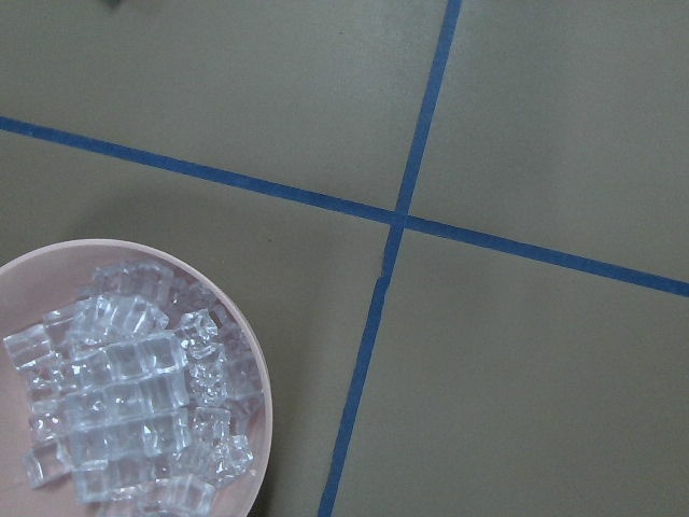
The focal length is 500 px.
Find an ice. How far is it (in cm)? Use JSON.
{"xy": [27, 345], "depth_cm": 32.4}
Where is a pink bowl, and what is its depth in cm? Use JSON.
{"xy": [39, 282], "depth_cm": 30.7}
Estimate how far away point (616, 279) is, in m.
0.36
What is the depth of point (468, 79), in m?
0.37
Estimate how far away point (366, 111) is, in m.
0.37
